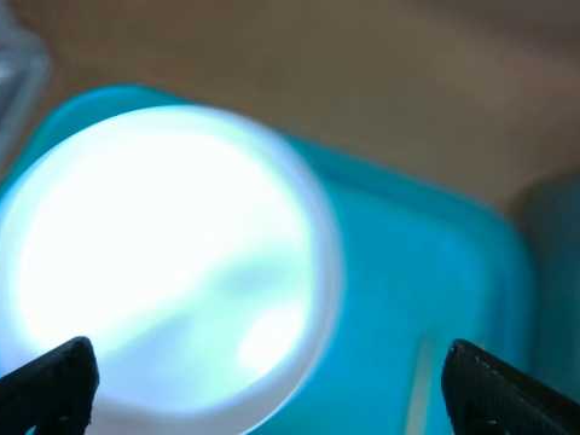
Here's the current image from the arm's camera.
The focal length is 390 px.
[request] What's the depth to the spot at (x=274, y=358) in inches?
[reply] 8.3 inches
[request] How far back from the lens is the spot at (x=512, y=25) in inches?
[reply] 12.7 inches
[request] How far does the camera sit from the spot at (x=458, y=372) in inches?
[reply] 3.6 inches
[request] How far back from the lens is the spot at (x=462, y=24) in inches?
[reply] 12.4 inches
[request] Is it more than 2 inches from the camera to the spot at (x=454, y=399)? Answer yes or no.
[reply] yes
[request] Range to the spot at (x=201, y=265) in inches?
[reply] 8.7 inches
